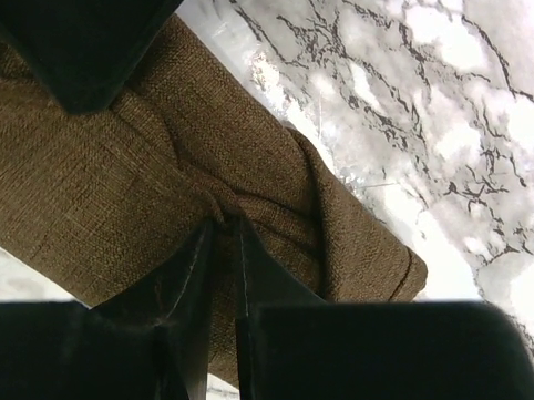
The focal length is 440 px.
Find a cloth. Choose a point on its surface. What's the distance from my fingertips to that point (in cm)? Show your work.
Where the fingertips would meet: at (224, 228), depth ≈ 14.9 cm
Cloth: at (92, 198), depth ≈ 13.8 cm
Ahead = object depth - fingertip depth = 13.8 - 14.9 = -1.1 cm
Right of the fingertips ≈ -4.2 cm
Down from the fingertips ≈ -1.1 cm
Total distance = √(ahead² + right² + down²) = √((-1.1)² + (-4.2)² + (-1.1)²) = 4.5 cm
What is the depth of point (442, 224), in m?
0.172
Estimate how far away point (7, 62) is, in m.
0.130
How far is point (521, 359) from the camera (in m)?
0.031
